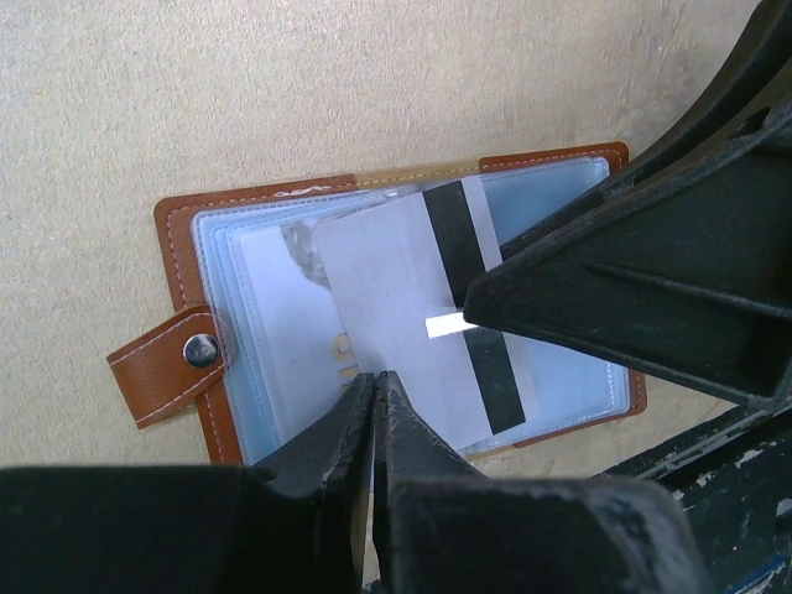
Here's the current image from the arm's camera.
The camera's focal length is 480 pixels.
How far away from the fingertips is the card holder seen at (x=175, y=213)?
about 75 millimeters
